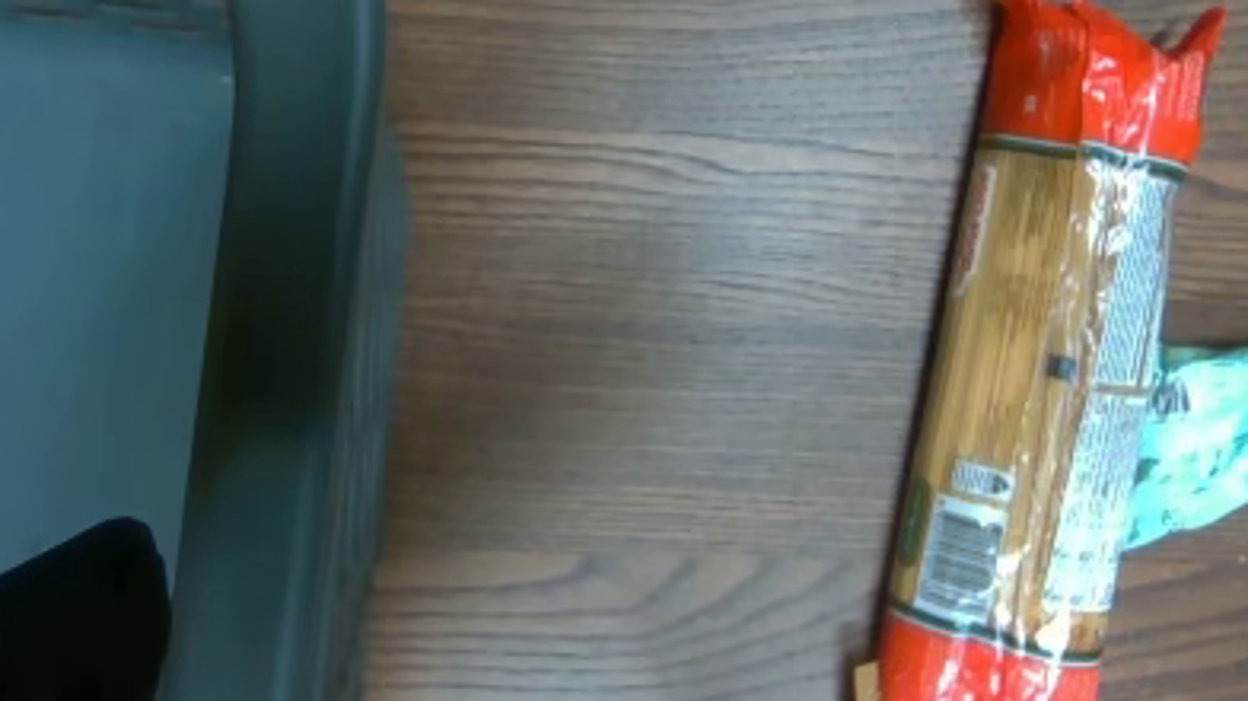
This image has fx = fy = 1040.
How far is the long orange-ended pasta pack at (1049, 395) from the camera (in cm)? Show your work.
Actual size ≈ 7.5 cm
Edge pixels: (930, 373), (1143, 413)
Size in the image = √((1143 − 930)² + (413 − 373)²) = 217 px
Depth = focal length × actual size / size in the image = 1040 × 7.5 / 217 = 35.9 cm
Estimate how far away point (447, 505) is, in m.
0.40
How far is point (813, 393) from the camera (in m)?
0.41
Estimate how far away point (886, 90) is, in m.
0.41
